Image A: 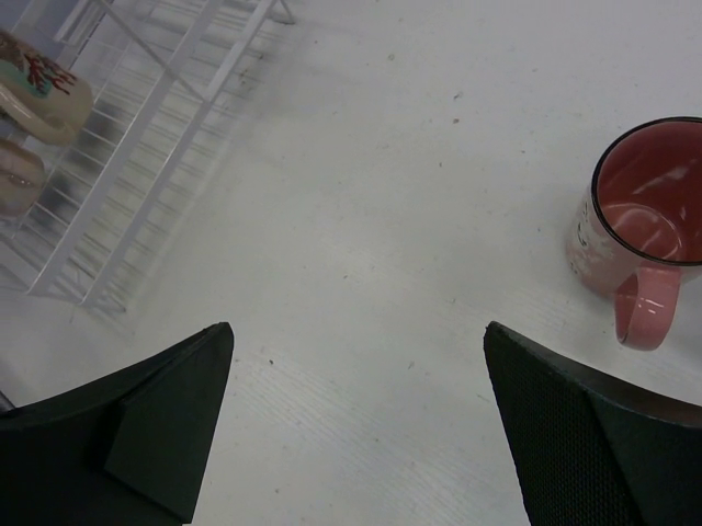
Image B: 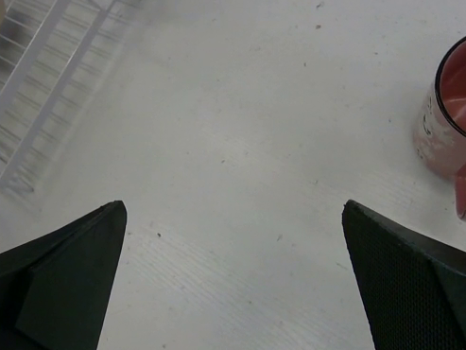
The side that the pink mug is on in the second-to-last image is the right.
